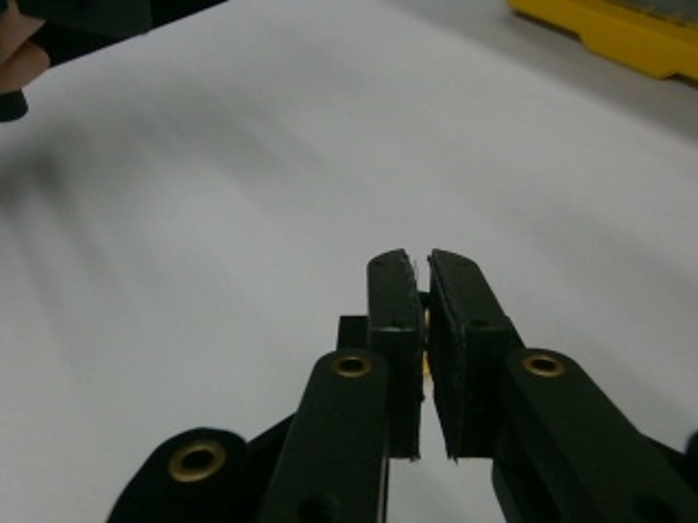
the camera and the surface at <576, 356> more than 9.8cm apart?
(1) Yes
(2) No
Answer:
(1) Yes
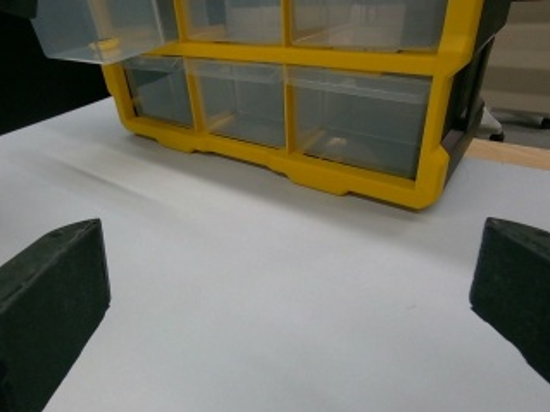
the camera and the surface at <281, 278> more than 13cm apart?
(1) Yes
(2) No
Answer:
(1) Yes
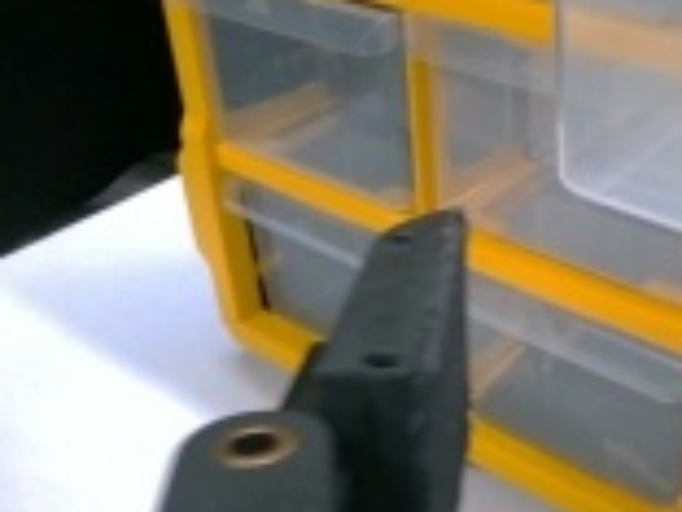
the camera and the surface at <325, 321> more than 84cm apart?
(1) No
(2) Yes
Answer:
(1) No
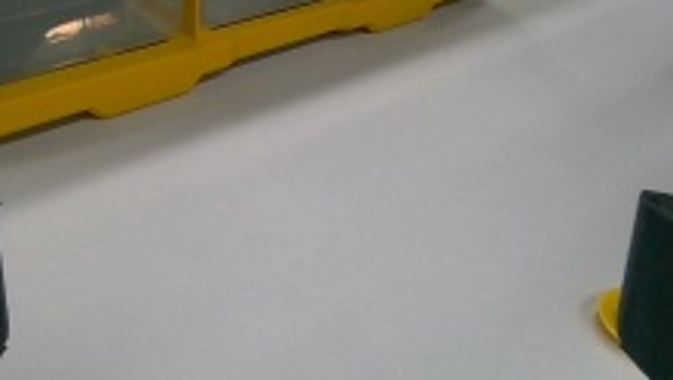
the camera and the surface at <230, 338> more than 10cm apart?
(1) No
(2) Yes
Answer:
(2) Yes
